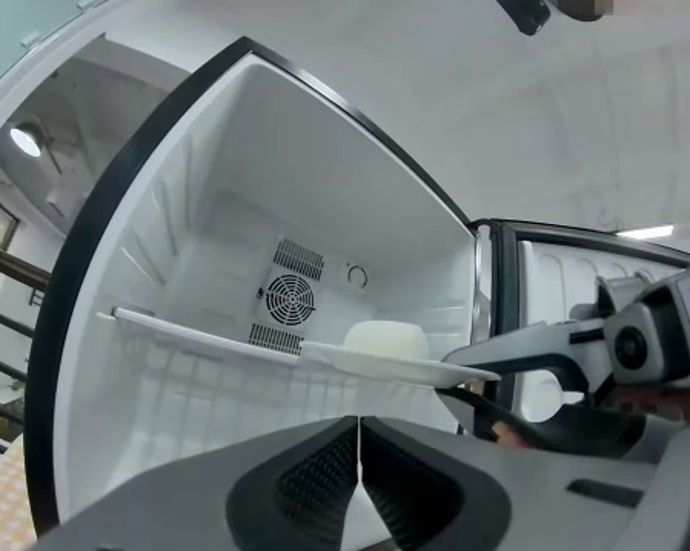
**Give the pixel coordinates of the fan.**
(286, 300)

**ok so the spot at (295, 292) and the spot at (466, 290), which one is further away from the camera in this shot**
The spot at (295, 292).

